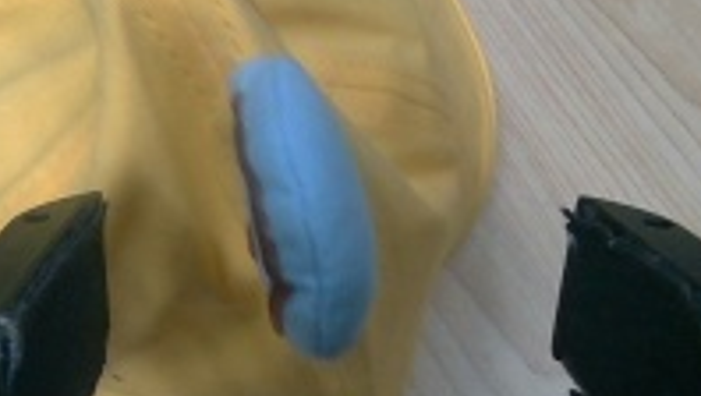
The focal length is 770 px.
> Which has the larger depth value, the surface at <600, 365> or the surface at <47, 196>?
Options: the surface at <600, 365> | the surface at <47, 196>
the surface at <47, 196>
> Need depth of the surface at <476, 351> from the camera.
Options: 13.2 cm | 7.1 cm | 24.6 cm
24.6 cm
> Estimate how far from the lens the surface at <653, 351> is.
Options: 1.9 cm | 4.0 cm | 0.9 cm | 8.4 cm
8.4 cm
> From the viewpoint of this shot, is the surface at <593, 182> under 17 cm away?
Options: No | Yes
No
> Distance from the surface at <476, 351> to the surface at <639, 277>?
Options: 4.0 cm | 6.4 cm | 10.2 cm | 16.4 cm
16.4 cm
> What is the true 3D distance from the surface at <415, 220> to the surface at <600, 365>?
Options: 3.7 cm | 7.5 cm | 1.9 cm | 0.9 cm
7.5 cm
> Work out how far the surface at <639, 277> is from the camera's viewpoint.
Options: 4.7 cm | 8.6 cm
8.6 cm
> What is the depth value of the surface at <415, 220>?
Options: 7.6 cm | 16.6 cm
16.6 cm
